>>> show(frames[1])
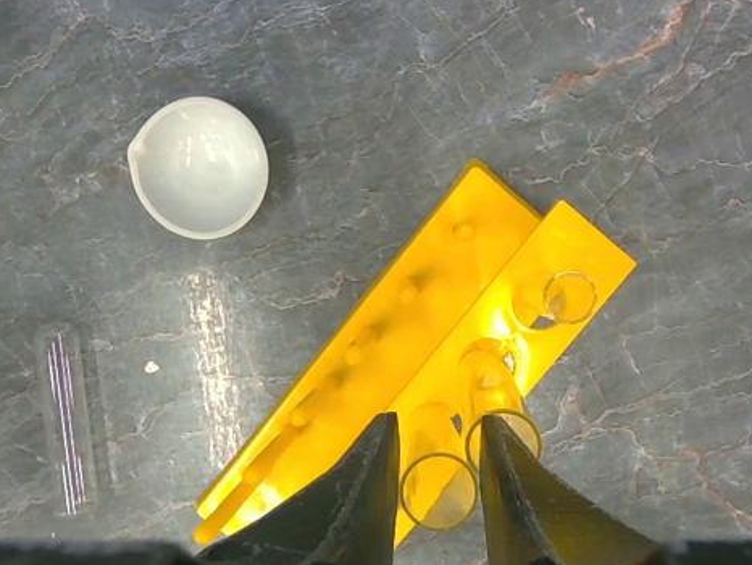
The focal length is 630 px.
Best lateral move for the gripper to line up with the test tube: left.
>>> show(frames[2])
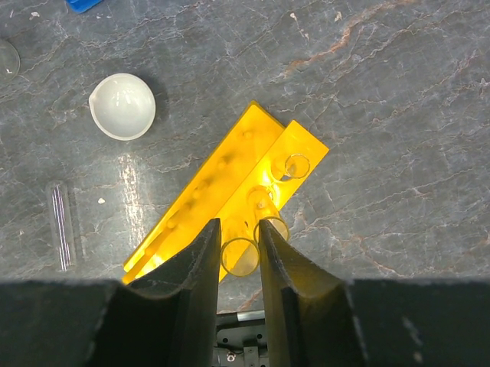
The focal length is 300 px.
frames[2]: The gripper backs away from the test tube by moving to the right.
